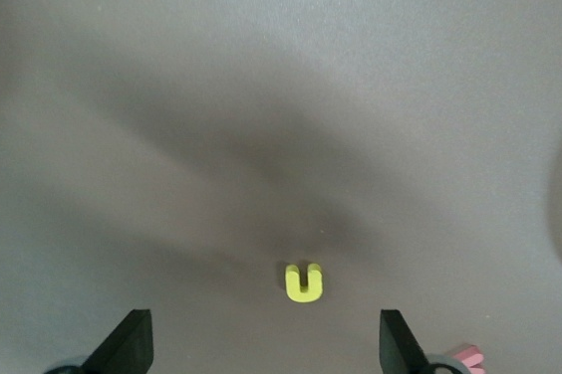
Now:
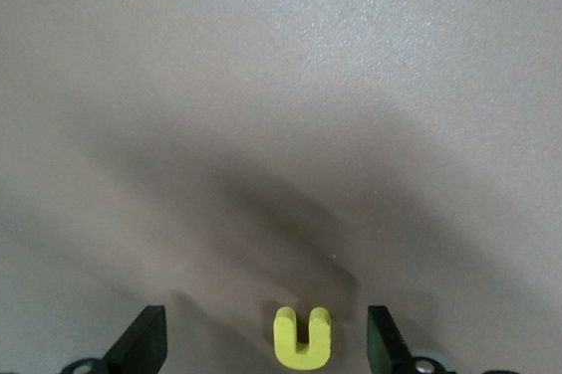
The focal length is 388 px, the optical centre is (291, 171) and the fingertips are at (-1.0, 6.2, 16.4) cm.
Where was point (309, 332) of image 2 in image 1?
[308, 279]
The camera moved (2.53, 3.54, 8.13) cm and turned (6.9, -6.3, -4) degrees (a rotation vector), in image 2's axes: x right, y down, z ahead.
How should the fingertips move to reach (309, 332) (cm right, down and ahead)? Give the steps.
In image 1: (308, 279)
Lens distortion: small
Corrected for the turn = (308, 279) rotated by (-6.9, 6.3, 4) degrees = (343, 335)
Disparity in x = 343 - 309 = 34 px
Pixels from centre = 343 - 291 = 52 px
Depth = (focal length * move right - pixels from centre * move ahead) / disparity = (388 * 2.53 - 52 * 8.13) / 34 = (981.64 - 422.76) / 34 = 558.88 / 34 = 16.4 cm
Right of the camera = (x - centre x) * depth / focal length = (309 - 291) * 16.4 / 388 = 0.8 cm
Down from the camera = (y - centre y) * depth / focal length = (332 - 171) * 16.4 / 388 = 6.8 cm
Offset = (right, down, depth) - fingertips = (0.8, 6.8, 16.4) - (-1.0, 6.2, 16.4) = (1.8, 0.6, 0.0) cm
Is that point where the fingertips would close? yes
